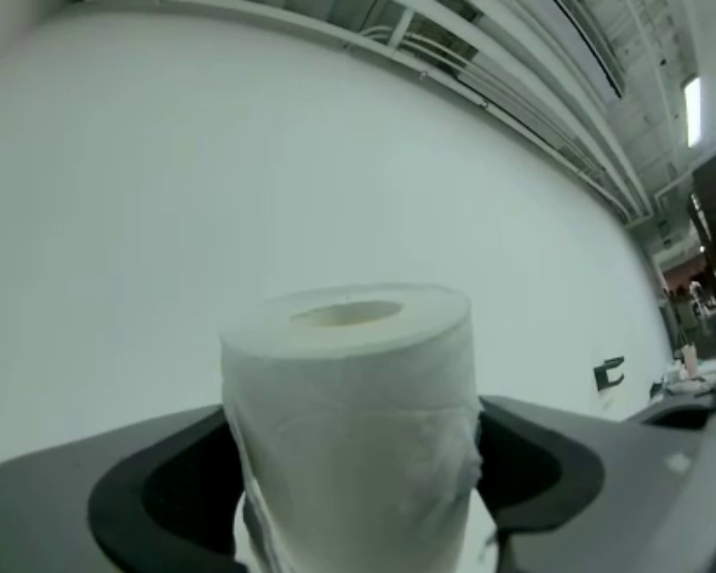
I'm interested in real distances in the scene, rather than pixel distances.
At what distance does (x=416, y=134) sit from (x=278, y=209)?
0.63 meters

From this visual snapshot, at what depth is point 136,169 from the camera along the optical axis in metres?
0.36

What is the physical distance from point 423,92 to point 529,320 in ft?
3.56

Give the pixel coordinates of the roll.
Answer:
(357, 448)

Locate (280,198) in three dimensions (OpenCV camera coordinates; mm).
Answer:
(-147, -168, 472)

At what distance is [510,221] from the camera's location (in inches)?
34.24

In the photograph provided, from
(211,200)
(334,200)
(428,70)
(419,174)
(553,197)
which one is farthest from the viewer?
(553,197)

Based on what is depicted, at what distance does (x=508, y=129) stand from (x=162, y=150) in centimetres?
185.9

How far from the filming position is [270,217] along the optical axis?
447mm

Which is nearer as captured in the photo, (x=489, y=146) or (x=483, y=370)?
(x=483, y=370)

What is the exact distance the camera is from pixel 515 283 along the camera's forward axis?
72.6cm

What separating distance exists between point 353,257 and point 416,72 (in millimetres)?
1173

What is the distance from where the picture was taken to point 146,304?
0.31 m

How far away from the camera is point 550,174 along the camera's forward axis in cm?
145.0

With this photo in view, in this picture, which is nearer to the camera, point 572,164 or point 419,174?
point 419,174

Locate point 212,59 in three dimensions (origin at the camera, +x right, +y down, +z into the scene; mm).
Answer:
(-420, -663, 550)

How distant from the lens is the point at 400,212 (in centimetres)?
61.1

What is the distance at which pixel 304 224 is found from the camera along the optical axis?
0.47 meters
